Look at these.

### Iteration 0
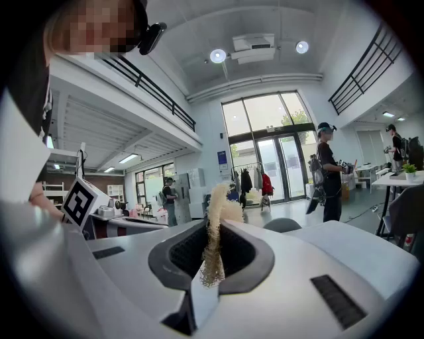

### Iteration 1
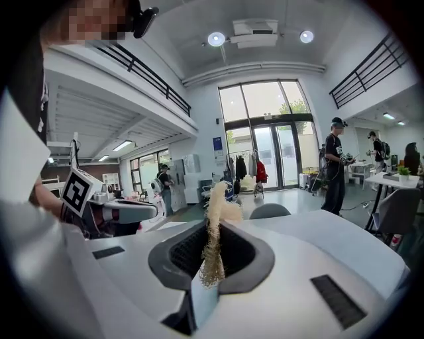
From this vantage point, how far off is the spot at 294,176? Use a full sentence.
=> The estimated depth of the spot at 294,176 from the camera is 304 cm.
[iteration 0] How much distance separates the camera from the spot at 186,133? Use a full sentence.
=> Measured from the camera, the spot at 186,133 is 284 cm away.
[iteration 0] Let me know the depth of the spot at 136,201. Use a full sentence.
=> From the lens, the spot at 136,201 is about 438 cm away.
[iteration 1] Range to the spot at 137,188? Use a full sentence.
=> The estimated depth of the spot at 137,188 from the camera is 449 cm.
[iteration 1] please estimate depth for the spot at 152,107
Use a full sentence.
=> Seen from the camera, the spot at 152,107 lies at a depth of 160 cm.
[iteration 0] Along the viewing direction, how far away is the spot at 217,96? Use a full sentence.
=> The estimated depth of the spot at 217,96 from the camera is 373 cm.
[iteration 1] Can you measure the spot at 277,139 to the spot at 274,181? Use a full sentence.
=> The segment joining the spot at 277,139 and the spot at 274,181 has a length of 156 cm.
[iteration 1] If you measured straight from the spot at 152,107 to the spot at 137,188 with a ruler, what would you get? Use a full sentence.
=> The estimated distance from the spot at 137,188 to the spot at 152,107 is 460 cm.
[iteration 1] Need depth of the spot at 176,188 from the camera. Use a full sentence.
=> The camera sees the spot at 176,188 at a depth of 348 cm.
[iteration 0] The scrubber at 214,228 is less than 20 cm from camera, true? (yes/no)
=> Yes.
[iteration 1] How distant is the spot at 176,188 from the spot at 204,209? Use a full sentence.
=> Between the spot at 204,209 and the spot at 176,188, the distance is 136 cm.
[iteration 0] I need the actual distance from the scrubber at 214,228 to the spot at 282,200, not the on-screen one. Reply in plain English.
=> Straight-line distance, the scrubber at 214,228 to the spot at 282,200: 396 cm.
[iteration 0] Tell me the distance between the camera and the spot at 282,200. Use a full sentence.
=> From the lens, the spot at 282,200 is about 305 cm away.
